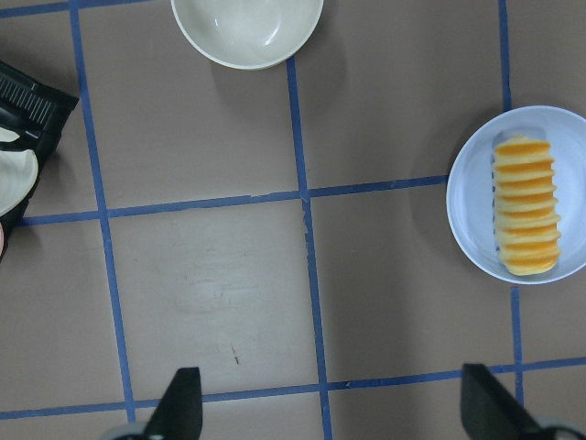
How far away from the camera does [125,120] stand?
49.2 centimetres

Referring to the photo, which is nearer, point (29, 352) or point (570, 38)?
point (570, 38)

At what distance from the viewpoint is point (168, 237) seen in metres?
0.506

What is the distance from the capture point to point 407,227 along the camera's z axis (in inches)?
19.86

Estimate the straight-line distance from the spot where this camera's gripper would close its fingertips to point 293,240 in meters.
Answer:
0.348

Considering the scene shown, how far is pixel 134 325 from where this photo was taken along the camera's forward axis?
51.7 cm

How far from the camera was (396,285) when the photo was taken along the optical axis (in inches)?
20.15

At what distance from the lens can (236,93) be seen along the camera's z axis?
1.603ft

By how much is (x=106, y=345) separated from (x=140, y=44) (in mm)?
359

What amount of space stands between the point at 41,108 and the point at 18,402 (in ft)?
1.188

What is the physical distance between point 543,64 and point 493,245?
21.4cm

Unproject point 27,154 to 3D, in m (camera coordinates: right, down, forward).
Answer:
(-0.294, -0.074, 0.465)

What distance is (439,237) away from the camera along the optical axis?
506 mm

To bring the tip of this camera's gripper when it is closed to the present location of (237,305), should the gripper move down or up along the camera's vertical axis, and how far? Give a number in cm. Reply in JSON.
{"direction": "down", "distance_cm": 4.4}

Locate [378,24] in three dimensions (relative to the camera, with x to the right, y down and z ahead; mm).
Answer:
(94, -223, 480)

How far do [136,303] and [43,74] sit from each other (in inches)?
11.29

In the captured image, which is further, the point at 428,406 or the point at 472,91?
the point at 428,406

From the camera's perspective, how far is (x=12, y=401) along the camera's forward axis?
527 millimetres

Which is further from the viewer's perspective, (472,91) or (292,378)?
(292,378)

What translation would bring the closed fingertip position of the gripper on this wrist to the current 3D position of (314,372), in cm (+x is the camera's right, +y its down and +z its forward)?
(1.1, 12.8, 36.3)

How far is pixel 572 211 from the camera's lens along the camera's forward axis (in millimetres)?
501

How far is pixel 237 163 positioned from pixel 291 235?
105 mm

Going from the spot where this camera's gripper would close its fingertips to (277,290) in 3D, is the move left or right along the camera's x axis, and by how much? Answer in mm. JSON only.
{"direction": "left", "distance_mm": 34}

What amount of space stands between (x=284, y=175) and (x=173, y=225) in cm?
14.5

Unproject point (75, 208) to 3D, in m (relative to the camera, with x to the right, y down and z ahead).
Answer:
(-0.260, -0.016, 0.502)
